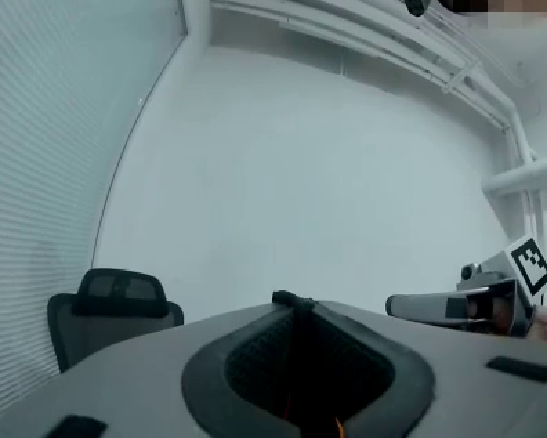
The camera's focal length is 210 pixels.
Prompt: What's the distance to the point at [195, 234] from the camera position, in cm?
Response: 110.2 centimetres

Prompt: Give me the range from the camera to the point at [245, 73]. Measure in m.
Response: 1.292 metres

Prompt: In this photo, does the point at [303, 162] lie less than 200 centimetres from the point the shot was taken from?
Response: yep

